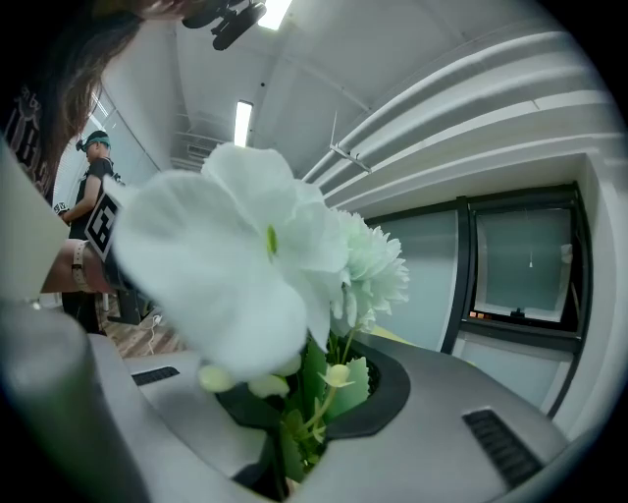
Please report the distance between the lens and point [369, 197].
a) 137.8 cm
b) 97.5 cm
a) 137.8 cm

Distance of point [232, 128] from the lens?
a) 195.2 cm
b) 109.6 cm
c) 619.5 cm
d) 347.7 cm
a) 195.2 cm

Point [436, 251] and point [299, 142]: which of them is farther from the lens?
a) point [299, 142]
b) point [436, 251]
a) point [299, 142]

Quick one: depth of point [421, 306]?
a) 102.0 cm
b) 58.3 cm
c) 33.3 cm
a) 102.0 cm

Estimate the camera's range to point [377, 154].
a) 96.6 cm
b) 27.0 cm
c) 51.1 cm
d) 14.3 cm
a) 96.6 cm

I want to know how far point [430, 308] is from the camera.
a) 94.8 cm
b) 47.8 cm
a) 94.8 cm

